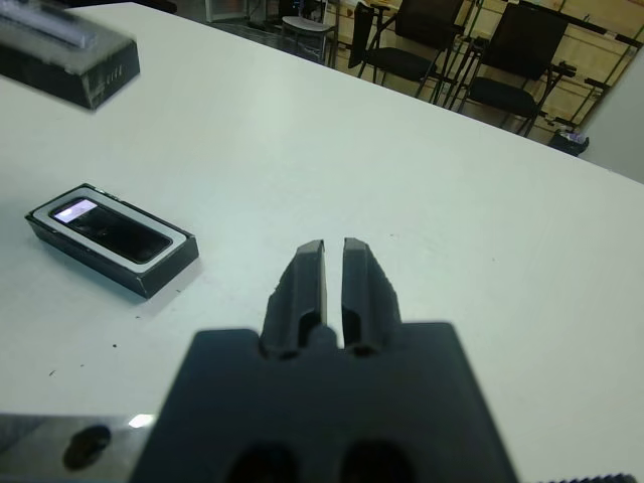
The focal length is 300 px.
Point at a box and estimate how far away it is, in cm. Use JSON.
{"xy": [144, 276], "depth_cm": 18.7}
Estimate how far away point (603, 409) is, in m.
0.204
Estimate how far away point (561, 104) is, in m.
2.063
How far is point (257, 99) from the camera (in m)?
0.444
